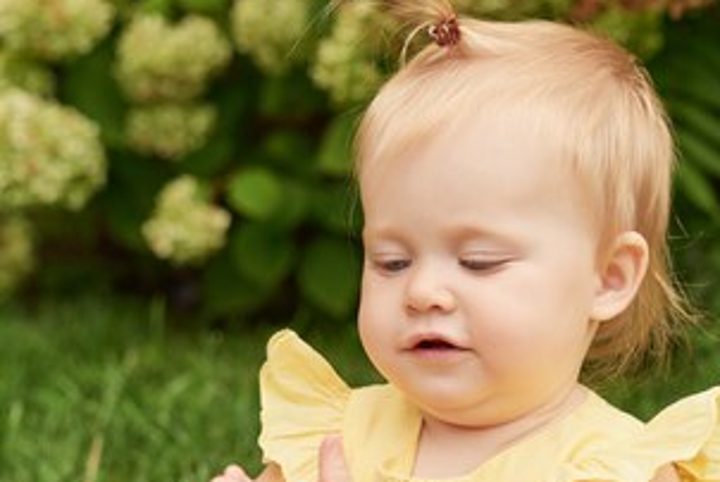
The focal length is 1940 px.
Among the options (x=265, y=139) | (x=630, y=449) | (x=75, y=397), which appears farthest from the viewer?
(x=265, y=139)

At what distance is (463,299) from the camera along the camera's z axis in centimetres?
172

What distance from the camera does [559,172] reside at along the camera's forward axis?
1.73 metres

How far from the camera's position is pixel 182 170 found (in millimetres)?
3998

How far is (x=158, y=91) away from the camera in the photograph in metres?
3.83

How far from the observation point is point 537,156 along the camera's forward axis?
1721 mm

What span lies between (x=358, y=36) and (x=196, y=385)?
26.5 inches

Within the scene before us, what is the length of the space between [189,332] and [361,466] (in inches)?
88.1

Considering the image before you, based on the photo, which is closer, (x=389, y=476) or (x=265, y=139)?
(x=389, y=476)

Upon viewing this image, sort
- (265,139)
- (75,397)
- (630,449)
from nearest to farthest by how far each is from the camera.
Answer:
(630,449)
(75,397)
(265,139)

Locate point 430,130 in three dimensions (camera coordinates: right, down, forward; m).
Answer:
(0.06, -0.10, 1.73)

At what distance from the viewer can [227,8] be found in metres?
3.99

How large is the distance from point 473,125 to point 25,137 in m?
2.14

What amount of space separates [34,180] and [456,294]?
2.15 meters

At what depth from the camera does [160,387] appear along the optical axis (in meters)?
3.45

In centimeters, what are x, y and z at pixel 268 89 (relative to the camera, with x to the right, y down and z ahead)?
(-18, -30, 388)

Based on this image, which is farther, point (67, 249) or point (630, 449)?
point (67, 249)

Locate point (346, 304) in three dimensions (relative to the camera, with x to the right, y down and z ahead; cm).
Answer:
(-3, 13, 385)

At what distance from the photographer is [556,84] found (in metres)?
1.76

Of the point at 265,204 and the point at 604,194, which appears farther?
the point at 265,204

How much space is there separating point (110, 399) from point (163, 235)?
21.8 inches

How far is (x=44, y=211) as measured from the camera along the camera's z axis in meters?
4.32

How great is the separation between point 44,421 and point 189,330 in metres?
0.86
